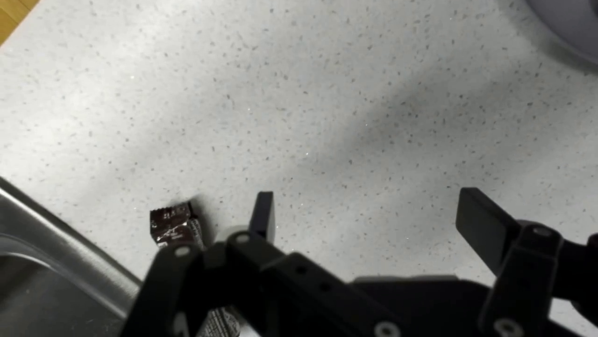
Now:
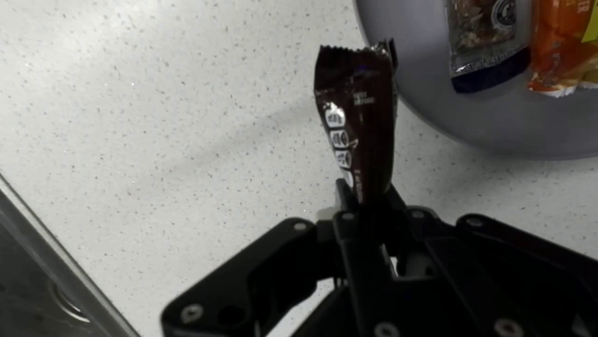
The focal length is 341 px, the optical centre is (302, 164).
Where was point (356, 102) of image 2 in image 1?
moved
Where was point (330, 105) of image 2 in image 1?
moved
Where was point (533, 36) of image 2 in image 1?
out of view
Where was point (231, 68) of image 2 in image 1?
[357, 61]
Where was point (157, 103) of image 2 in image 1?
[279, 122]
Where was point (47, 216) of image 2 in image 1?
hidden
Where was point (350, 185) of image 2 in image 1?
moved
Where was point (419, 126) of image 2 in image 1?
[566, 67]
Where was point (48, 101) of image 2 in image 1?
[155, 155]
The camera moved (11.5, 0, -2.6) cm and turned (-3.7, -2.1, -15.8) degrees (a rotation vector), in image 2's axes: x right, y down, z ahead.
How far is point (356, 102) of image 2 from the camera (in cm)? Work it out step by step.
Match in image 1: it moved, so can't triangulate
Estimated depth ~ 12.5 cm
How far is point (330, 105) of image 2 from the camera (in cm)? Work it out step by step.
Match in image 1: it moved, so can't triangulate
Estimated depth ~ 13.0 cm
